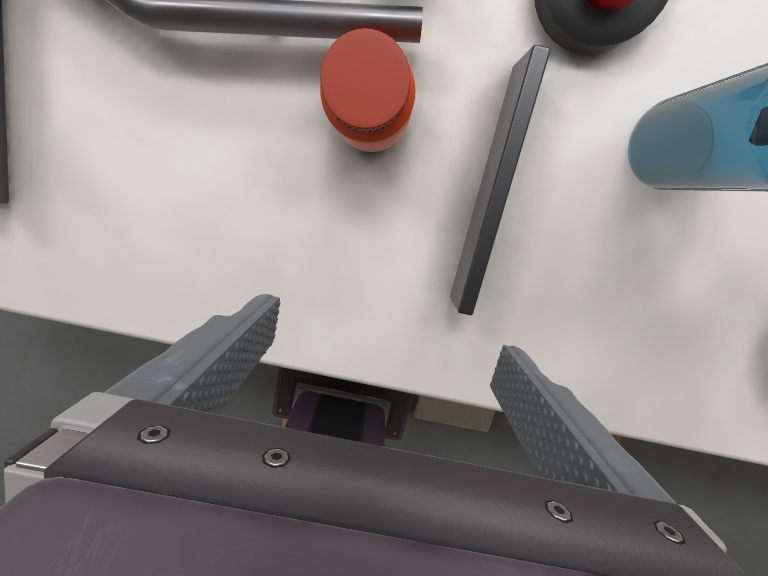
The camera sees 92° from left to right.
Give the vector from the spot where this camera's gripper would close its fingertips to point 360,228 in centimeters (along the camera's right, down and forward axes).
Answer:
(-2.7, -9.1, 21.4)

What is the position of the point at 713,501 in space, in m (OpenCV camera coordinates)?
(1.274, 0.825, 1.429)

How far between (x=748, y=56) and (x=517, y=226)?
0.261 m

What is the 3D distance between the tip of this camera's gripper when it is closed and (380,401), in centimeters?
92.2

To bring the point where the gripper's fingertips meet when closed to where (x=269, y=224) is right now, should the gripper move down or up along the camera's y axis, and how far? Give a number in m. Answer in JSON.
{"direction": "up", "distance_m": 0.096}

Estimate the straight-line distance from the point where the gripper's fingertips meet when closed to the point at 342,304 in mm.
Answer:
241

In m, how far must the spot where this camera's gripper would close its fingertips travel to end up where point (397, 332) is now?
0.245

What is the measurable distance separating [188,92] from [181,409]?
39.9 cm

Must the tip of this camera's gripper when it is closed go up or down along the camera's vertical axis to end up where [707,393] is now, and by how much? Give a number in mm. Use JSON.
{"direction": "down", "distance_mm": 99}

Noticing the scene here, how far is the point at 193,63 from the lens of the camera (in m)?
0.360

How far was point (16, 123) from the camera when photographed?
37.5 centimetres

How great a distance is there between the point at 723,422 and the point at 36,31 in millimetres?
859

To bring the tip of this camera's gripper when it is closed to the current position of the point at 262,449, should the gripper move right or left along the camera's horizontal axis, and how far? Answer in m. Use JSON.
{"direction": "left", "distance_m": 0.023}

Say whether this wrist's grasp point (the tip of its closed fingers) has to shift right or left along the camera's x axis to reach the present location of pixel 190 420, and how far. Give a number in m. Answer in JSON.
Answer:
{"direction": "left", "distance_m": 0.037}

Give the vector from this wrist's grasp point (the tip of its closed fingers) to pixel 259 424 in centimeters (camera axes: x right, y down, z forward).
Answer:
(-2.6, -0.1, -11.3)

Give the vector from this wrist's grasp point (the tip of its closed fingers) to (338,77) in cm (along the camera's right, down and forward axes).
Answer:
(-3.4, -17.7, 7.8)

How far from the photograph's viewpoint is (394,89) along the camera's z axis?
0.865ft

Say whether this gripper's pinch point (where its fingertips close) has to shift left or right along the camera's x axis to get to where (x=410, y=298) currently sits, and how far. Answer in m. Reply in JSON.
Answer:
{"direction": "right", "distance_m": 0.028}

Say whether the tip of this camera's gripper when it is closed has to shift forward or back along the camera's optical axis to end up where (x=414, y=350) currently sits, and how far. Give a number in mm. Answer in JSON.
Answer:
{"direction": "forward", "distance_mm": 249}

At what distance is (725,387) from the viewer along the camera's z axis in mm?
440
